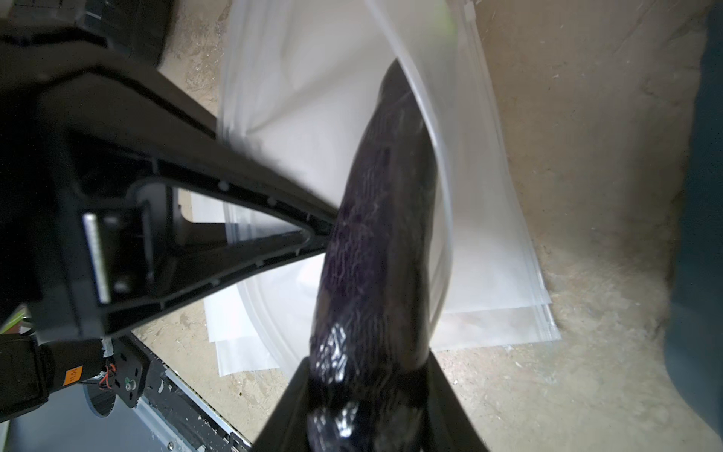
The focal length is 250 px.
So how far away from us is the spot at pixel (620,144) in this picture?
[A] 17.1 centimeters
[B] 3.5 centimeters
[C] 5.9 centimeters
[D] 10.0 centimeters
[A] 17.1 centimeters
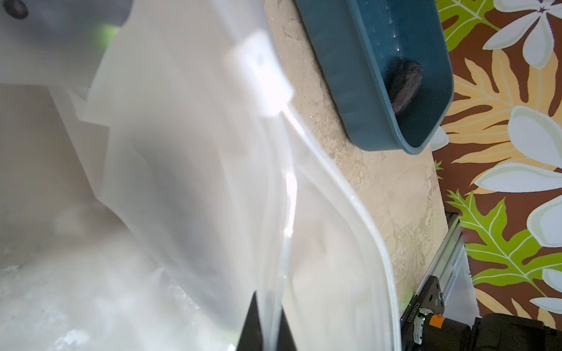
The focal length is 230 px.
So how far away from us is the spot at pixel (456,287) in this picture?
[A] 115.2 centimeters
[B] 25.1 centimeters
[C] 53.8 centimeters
[C] 53.8 centimeters
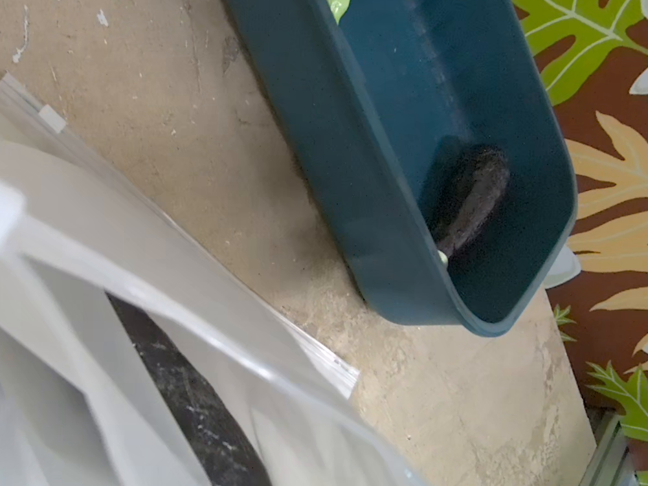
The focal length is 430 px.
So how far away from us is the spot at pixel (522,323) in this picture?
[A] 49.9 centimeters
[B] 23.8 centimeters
[A] 49.9 centimeters
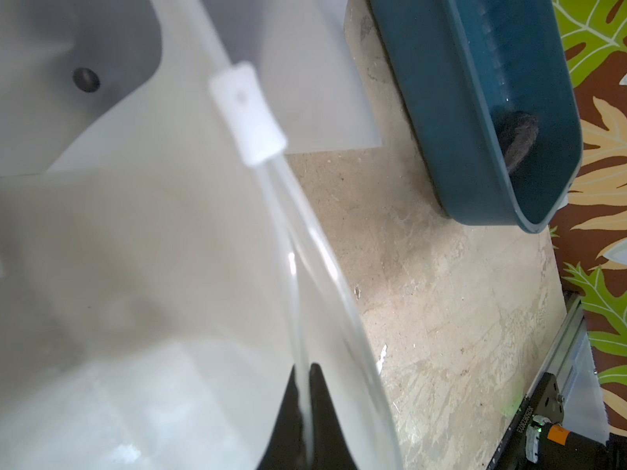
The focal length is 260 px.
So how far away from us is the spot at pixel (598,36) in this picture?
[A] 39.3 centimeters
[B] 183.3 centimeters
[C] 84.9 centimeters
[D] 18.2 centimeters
[A] 39.3 centimeters
